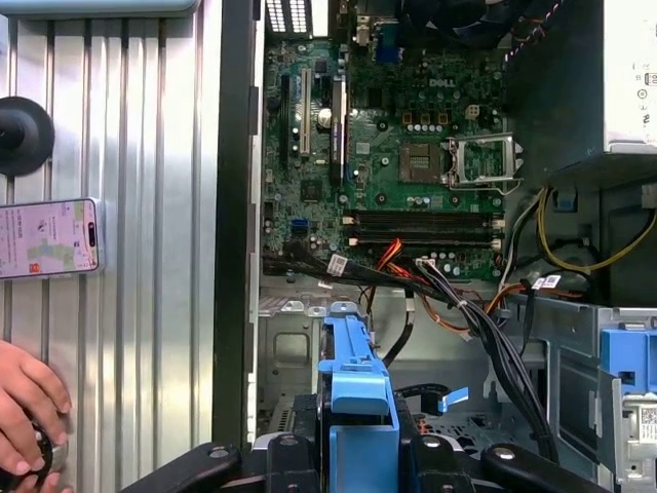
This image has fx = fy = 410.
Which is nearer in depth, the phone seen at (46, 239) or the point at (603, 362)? Closer: the point at (603, 362)
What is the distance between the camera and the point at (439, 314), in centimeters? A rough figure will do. Estimated at 43 centimeters.
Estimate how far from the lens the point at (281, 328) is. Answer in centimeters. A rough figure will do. It's roughly 42 centimeters from the lens.
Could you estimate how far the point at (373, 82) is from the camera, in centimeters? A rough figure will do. The point at (373, 82) sits about 42 centimeters away.
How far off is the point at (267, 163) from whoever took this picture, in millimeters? 415 millimeters, roughly.
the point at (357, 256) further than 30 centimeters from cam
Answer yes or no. yes
